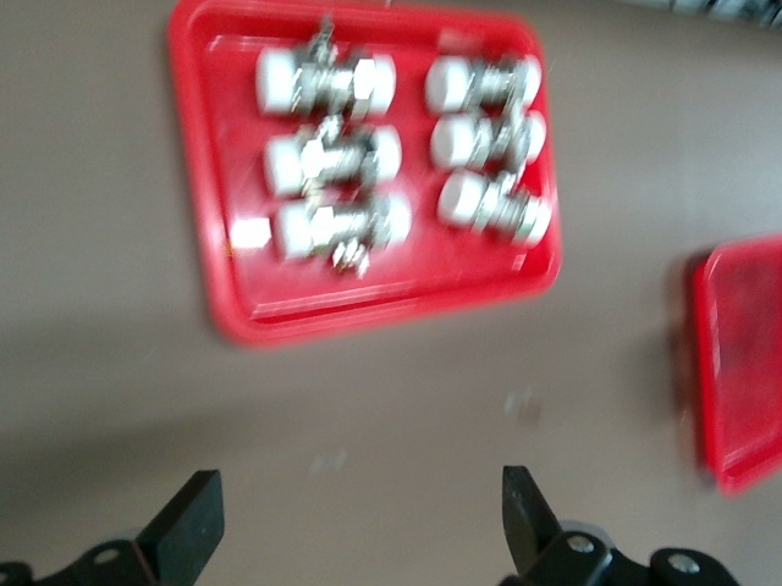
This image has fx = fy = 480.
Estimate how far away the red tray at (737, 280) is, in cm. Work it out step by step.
True size ~ 34.2 cm
Opposite edges: (736, 243), (736, 493)
Size in the image = 493 - 243 = 250 px
Distance = focal length * true size / size in the image = 480 * 34.2 / 250 = 65.7 cm
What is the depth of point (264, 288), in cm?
38.7
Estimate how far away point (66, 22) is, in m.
0.326
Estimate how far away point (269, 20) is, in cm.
36.5
